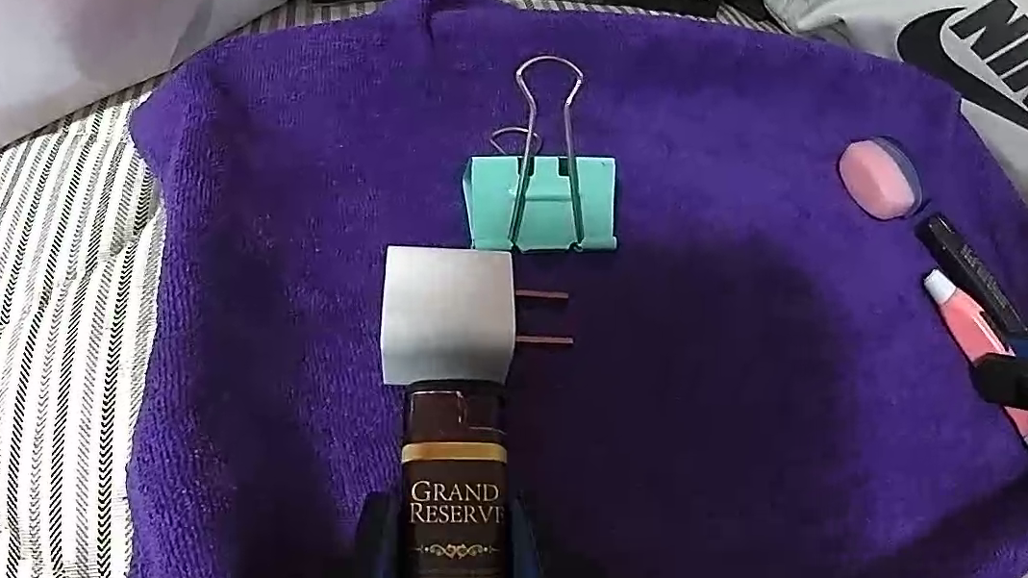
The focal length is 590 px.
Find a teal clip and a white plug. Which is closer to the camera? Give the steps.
Teal clip: pixel (545, 201), depth: about 15.6 cm
White plug: pixel (449, 314), depth: about 12.4 cm
Depths: 12.4 < 15.6
Answer: white plug
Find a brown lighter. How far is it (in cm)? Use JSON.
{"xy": [456, 542], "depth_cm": 11.6}
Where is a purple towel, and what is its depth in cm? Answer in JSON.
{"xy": [752, 389], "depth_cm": 14.9}
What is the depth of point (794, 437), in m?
0.14
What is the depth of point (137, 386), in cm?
14.5
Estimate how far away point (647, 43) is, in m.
0.18
